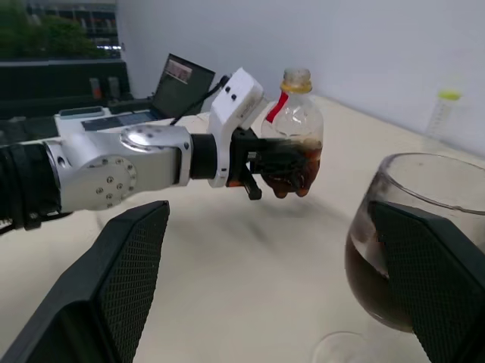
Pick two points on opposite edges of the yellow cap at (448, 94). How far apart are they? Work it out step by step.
Real size ≈ 4.0 cm
Endpoints: (438, 94), (461, 94)
Apparent size = 461 − 438 = 23 px
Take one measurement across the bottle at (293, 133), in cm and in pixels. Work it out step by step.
Real size ≈ 6.8 cm
Endpoints: (261, 133), (323, 133)
Apparent size = 323 − 261 = 62 px
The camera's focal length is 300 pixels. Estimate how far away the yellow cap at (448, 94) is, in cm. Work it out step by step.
Depth = focal length × real size / apparent size = 300 × 4.0 / 23 = 52.2 cm
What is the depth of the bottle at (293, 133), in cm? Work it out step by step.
Depth = focal length × real size / apparent size = 300 × 6.8 / 62 = 32.9 cm
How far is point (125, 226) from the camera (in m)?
0.075
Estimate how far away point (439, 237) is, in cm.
7.1
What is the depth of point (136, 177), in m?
0.272
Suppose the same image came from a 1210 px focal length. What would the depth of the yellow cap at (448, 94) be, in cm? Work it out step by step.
Depth = focal length × real size / apparent size = 1210 × 4.0 / 23 = 210.4 cm
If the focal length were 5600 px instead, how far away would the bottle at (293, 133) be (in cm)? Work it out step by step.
Depth = focal length × real size / apparent size = 5600 × 6.8 / 62 = 614.2 cm
